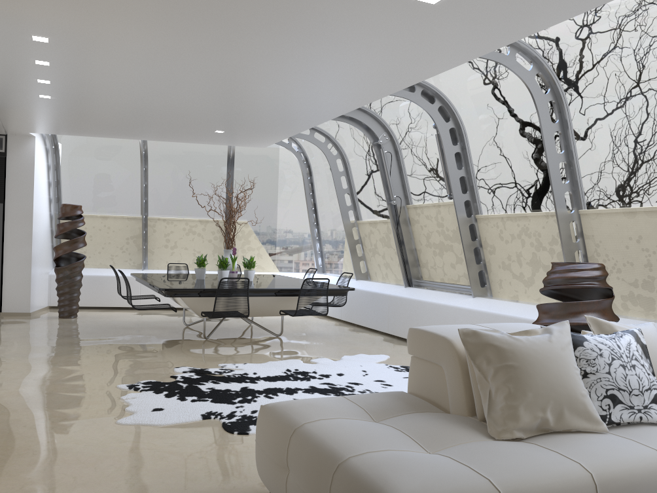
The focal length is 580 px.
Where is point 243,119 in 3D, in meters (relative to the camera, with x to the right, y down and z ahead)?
(-1.10, -1.65, 7.53)

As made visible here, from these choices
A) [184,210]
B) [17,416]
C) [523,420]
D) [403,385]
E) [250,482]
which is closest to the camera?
[523,420]

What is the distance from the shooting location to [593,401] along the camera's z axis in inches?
110

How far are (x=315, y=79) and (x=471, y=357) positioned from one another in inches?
142

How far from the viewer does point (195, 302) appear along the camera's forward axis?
23.3ft

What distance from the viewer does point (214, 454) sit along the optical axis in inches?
141

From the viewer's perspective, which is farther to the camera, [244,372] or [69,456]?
[244,372]

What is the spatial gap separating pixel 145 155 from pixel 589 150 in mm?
7720

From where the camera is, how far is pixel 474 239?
7.22 meters

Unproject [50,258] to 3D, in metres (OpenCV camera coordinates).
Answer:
(-5.00, 0.22, 10.44)

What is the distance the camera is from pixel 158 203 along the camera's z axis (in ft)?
35.7

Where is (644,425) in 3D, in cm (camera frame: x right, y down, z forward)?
(152, 86, 279)

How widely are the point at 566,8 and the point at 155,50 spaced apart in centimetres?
320

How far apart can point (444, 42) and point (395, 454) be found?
3.30 metres

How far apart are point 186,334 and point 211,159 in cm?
396

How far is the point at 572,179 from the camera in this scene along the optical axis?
18.7 ft

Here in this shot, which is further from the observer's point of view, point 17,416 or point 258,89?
point 258,89

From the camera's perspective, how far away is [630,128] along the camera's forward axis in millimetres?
5048

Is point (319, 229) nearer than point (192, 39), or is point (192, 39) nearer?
point (192, 39)

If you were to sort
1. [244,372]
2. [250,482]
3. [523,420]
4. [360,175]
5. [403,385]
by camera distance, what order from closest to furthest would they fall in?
[523,420] → [250,482] → [403,385] → [244,372] → [360,175]

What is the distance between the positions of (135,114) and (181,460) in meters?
5.26

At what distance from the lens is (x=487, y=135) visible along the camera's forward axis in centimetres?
663

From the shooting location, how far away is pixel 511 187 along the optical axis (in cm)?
651
